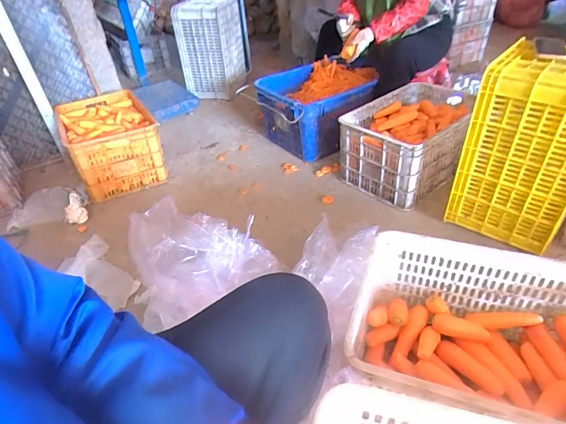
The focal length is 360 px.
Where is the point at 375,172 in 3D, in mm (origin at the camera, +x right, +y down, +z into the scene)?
(340, -144, 1338)

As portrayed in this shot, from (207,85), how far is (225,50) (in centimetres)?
22.4

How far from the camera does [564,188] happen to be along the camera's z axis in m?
0.966

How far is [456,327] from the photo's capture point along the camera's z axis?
0.802 m

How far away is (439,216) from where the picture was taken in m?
1.251

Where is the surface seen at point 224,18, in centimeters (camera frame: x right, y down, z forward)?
(-34.9, -116.4, 219.1)

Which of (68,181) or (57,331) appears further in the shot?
(68,181)

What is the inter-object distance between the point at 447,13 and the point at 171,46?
1.745 metres

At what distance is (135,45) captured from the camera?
8.170 feet

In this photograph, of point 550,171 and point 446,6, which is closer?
point 550,171

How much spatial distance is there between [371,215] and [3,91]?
5.759 feet

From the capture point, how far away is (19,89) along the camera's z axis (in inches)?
66.69

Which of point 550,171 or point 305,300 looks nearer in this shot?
point 305,300

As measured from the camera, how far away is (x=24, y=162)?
1768 mm

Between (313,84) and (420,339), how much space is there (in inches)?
48.06

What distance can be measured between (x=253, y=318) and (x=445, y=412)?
285 millimetres

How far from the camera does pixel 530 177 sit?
1006 mm

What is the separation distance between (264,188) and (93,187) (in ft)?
2.275

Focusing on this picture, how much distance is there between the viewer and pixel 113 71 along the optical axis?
206.0 centimetres

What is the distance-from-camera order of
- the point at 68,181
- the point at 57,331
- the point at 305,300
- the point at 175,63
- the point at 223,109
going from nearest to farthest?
the point at 57,331, the point at 305,300, the point at 68,181, the point at 223,109, the point at 175,63

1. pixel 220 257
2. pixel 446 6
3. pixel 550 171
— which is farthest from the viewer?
pixel 446 6

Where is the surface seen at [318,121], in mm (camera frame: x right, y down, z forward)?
(139, -355, 1422)

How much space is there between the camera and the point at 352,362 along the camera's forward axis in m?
0.589
